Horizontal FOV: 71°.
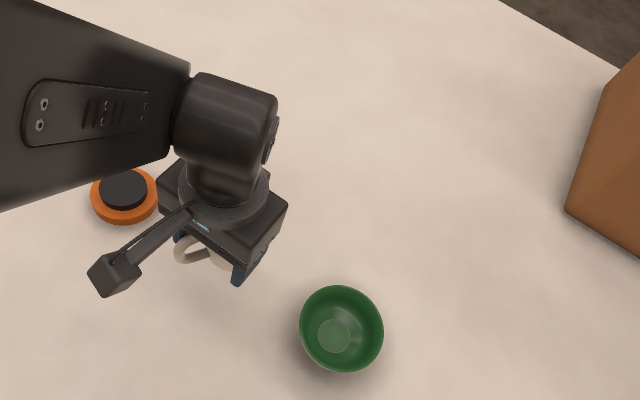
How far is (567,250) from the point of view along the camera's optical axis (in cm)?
71.1

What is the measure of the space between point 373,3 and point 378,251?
1.937ft

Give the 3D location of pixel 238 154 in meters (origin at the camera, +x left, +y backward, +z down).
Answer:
(0.049, -0.273, -0.028)

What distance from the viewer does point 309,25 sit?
0.87 metres

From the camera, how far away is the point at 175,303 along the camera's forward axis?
1.731 ft

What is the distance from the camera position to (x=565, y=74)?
981 millimetres

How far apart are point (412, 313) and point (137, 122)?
1.529 feet

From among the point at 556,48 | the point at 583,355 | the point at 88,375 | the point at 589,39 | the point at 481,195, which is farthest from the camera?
the point at 589,39

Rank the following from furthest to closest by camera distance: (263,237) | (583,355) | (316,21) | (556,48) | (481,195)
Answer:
(556,48), (316,21), (481,195), (583,355), (263,237)

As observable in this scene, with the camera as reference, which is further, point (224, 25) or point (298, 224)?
point (224, 25)

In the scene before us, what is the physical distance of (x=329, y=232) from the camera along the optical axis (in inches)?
24.72

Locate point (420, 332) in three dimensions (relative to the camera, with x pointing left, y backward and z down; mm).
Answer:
(-129, -579, 170)

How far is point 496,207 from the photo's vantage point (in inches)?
28.55

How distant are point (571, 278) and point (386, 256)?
11.67 inches

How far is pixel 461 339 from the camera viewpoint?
1.925ft

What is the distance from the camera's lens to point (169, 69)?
245mm

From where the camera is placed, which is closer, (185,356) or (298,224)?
(185,356)

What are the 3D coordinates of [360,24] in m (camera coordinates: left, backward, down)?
(-0.082, -0.907, -0.353)

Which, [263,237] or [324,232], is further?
[324,232]

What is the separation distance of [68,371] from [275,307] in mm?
228

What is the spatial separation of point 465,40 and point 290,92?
445 millimetres

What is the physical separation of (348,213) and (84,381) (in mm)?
380

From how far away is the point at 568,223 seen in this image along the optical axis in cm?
74.3
